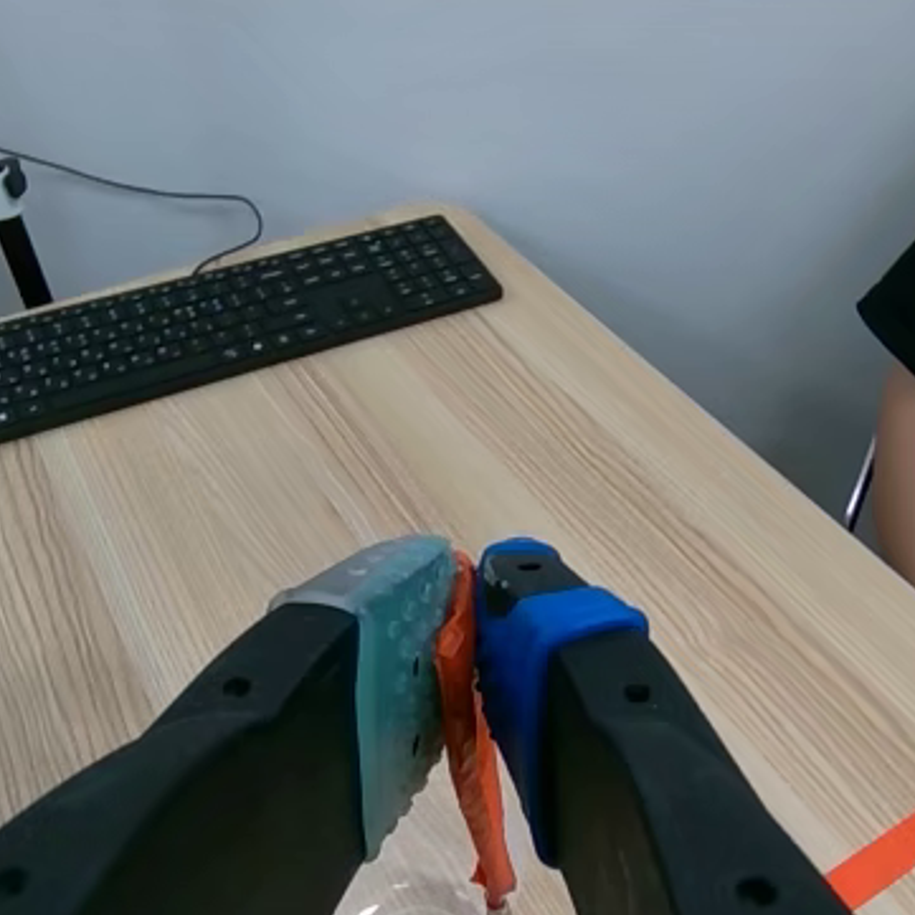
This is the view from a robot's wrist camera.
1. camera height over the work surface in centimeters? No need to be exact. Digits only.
43
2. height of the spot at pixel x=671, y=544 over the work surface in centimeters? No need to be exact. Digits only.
0
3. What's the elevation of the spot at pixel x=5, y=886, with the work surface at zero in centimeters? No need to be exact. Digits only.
37
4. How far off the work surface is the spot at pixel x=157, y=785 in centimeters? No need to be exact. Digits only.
37
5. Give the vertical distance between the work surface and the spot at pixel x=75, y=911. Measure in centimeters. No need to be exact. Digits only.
37
